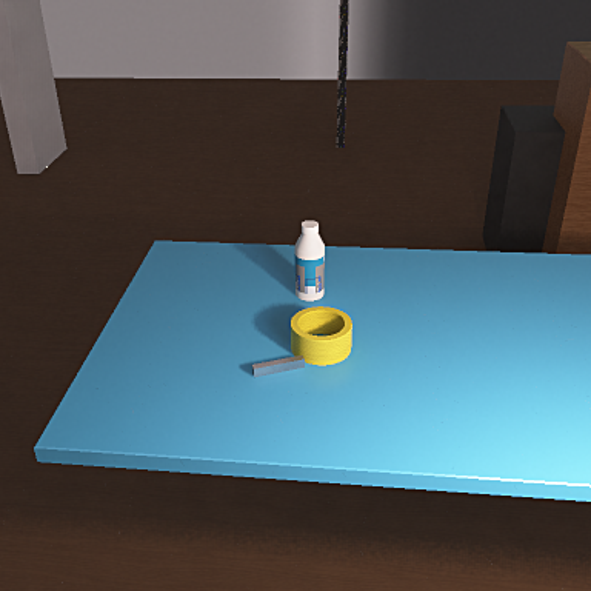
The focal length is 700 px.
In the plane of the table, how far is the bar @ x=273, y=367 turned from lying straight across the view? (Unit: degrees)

18

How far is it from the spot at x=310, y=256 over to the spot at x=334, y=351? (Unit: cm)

21

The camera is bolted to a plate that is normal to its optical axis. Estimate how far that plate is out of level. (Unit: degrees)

59

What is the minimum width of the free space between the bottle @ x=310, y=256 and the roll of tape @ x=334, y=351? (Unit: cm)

10

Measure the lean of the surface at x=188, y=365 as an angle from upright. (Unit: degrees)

90

